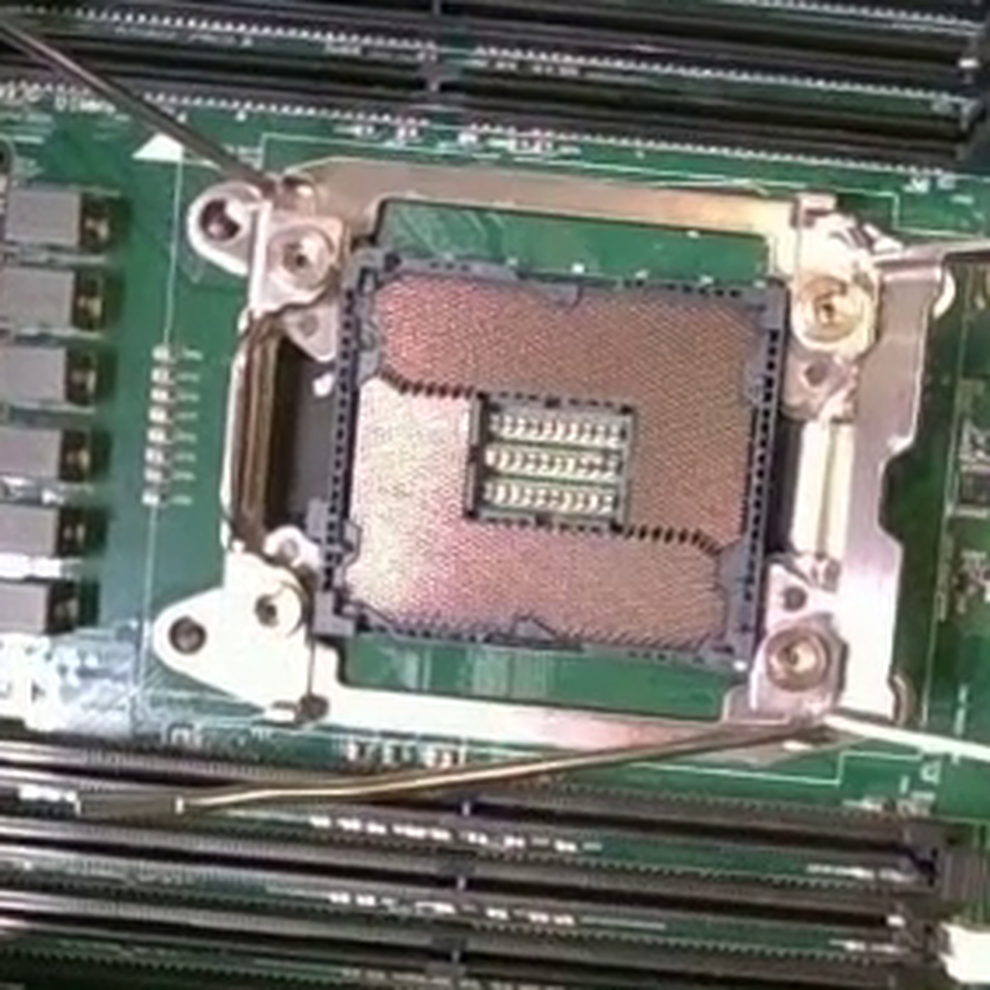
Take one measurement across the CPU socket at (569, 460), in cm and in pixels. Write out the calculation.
Actual size ≈ 8.5 cm
Opposite edges: (230, 433), (882, 486)
Size in the image = √((882 - 230)² + (486 - 433)²) = 654 px
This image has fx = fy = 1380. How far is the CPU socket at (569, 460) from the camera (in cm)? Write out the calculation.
Distance = focal length × actual size / size in the image = 1380 × 8.5 / 654 = 17.9 cm
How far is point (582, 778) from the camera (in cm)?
18.7
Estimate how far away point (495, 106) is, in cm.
18.2
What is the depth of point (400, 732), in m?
0.19
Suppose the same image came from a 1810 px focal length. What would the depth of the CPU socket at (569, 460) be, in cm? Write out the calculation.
Distance = focal length × actual size / size in the image = 1810 × 8.5 / 654 = 23.5 cm
